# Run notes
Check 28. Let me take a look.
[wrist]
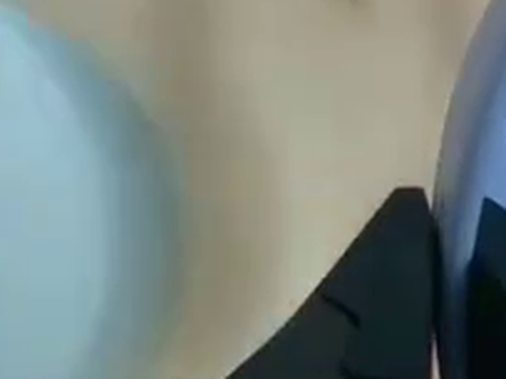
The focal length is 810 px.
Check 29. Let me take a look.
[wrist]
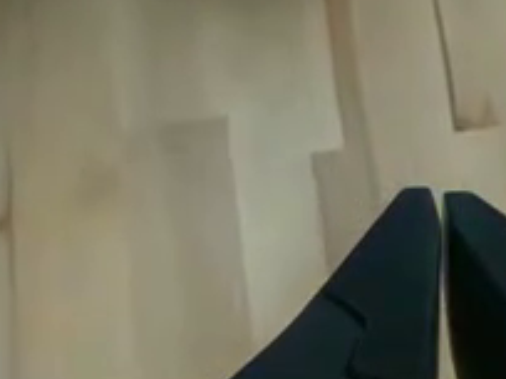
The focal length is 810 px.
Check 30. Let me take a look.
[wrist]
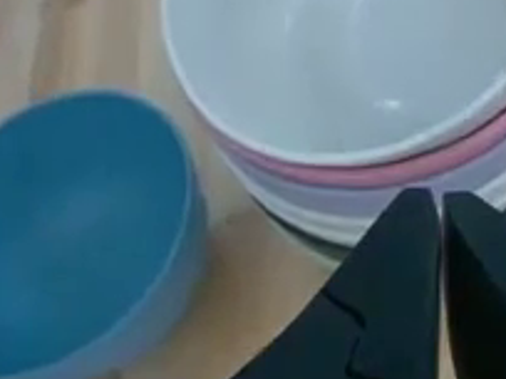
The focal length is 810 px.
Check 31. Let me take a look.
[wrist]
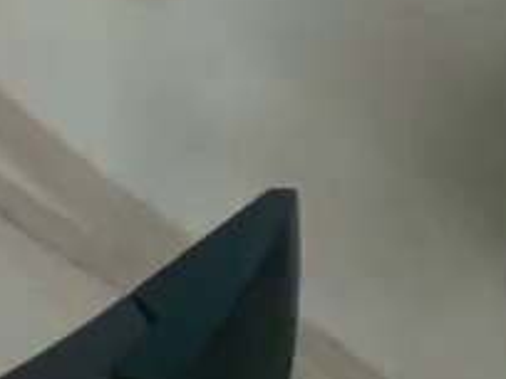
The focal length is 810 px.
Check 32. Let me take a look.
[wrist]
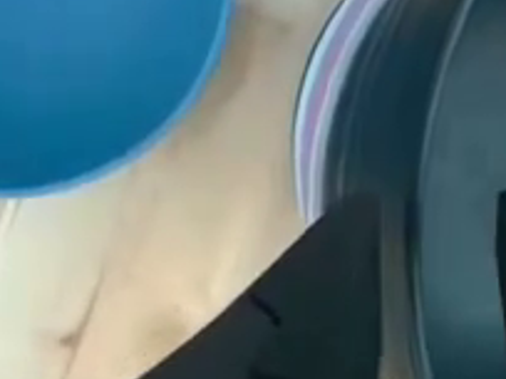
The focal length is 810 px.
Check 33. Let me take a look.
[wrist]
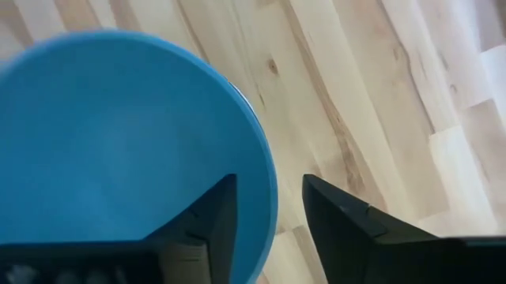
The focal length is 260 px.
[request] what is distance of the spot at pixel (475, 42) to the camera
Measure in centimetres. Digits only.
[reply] 29.4
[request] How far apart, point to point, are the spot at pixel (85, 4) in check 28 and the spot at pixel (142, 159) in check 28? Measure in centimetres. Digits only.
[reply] 6.9
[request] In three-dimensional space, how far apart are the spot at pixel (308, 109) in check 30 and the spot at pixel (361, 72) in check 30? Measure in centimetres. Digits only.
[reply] 2.8
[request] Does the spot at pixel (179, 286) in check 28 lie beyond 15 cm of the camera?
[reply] Yep.
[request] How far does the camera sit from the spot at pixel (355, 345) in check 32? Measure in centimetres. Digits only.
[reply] 7.2
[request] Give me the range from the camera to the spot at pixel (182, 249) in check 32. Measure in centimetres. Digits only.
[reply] 35.0
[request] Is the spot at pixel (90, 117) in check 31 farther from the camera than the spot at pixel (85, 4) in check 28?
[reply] Nope.
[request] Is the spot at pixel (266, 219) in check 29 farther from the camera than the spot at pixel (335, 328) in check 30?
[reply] Yep.
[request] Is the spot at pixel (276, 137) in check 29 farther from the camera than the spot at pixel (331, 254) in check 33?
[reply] Yep.
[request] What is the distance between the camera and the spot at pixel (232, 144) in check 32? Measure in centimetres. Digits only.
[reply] 34.4
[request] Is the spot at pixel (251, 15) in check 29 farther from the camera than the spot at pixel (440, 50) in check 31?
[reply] Yep.
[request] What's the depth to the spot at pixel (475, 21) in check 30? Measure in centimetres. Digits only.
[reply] 30.5
